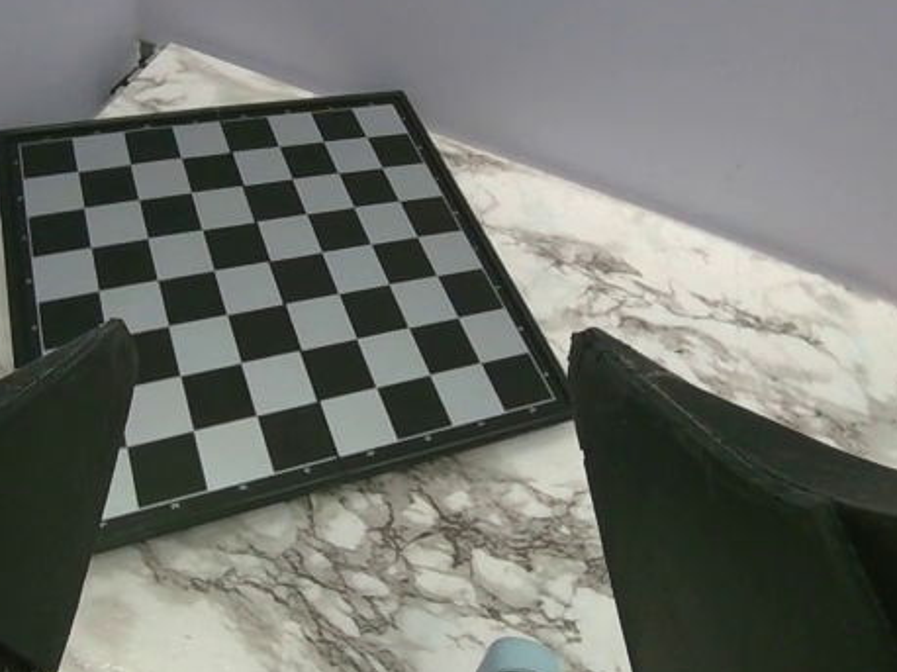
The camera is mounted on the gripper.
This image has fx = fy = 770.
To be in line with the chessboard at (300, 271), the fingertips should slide 4.6 centimetres to the left.
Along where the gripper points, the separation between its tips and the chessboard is 23.2 centimetres.
